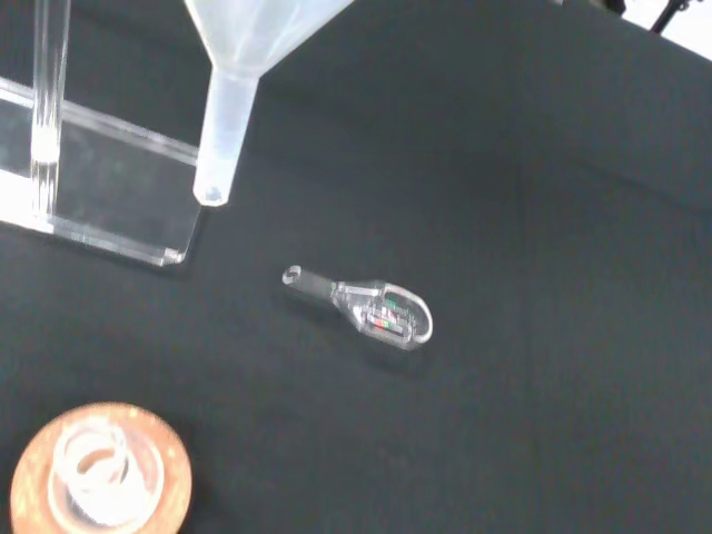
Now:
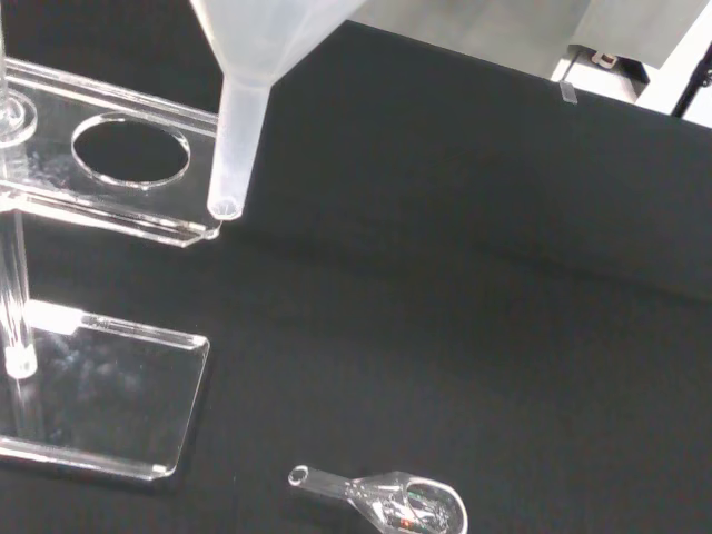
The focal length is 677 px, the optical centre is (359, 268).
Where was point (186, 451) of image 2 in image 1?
[193, 246]
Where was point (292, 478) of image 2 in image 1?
[285, 278]
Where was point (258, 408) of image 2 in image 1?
[257, 221]
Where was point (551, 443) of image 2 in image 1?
[507, 282]
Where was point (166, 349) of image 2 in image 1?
[172, 161]
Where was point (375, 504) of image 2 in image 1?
[355, 307]
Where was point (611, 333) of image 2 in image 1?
[569, 203]
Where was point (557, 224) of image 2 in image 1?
[534, 105]
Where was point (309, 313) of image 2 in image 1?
[305, 149]
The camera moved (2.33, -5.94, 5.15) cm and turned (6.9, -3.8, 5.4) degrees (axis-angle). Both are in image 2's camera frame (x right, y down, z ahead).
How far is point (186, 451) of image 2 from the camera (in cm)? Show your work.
Match in image 1: (193, 246)
Lens distortion: small
With the camera's turn undone = (193, 246) rotated by (-6.9, 3.8, -5.4) degrees = (242, 341)
Shift in y = 341 - 451 = -110 px
Pixels from centre = 341 - 268 = 73 px
Depth = (focal length * move down - pixels from centre * move ahead) / shift = (677 * (-5.94) - 73 * 5.15) / (-110) = (-4021.38 - 375.95) / (-110) = -4397.33 / (-110) = 40.0 cm
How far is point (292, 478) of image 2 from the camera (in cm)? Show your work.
Match in image 1: (285, 278)
Lens distortion: small
With the camera's turn undone = (285, 278) rotated by (-6.9, 3.8, -5.4) degrees = (335, 365)
Shift in y = 365 - 478 = -113 px
Pixels from centre = 365 - 268 = 97 px
Depth = (focal length * move down - pixels from centre * move ahead) / shift = (677 * (-5.94) - 97 * 5.15) / (-113) = (-4021.38 - 499.55) / (-113) = -4520.93 / (-113) = 40.0 cm
